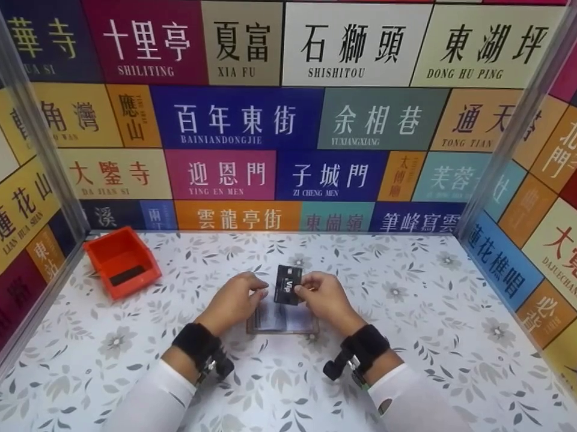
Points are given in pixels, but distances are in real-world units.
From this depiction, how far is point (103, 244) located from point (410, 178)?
87.0 cm

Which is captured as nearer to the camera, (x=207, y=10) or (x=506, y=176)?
(x=207, y=10)

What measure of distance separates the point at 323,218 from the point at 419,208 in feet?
1.004

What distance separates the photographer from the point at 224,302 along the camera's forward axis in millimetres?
592

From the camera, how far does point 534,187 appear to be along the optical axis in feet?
2.688

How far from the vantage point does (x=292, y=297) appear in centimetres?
69.5

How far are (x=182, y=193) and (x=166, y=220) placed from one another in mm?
117

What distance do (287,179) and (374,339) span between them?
0.510 metres

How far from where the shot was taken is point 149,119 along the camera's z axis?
785 mm

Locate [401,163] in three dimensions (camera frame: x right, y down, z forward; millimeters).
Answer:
(318, -149, 927)

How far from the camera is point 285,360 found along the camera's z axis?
2.151 feet

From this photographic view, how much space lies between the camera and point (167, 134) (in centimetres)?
81.6

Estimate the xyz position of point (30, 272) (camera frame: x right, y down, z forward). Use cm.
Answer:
(-65.7, 14.3, 76.1)

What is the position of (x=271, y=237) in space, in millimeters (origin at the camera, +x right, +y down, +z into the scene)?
(-54, 66, 963)

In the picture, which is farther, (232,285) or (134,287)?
(134,287)

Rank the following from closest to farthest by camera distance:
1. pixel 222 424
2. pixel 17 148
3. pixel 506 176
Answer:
pixel 222 424 < pixel 17 148 < pixel 506 176

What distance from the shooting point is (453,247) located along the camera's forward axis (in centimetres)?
99.1

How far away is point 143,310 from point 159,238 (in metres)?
0.259

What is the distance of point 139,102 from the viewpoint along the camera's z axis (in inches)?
29.90

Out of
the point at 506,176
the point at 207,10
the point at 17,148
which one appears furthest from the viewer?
the point at 506,176

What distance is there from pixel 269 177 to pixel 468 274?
61.1cm

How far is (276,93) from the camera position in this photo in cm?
76.8

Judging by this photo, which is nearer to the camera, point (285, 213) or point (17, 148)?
point (17, 148)
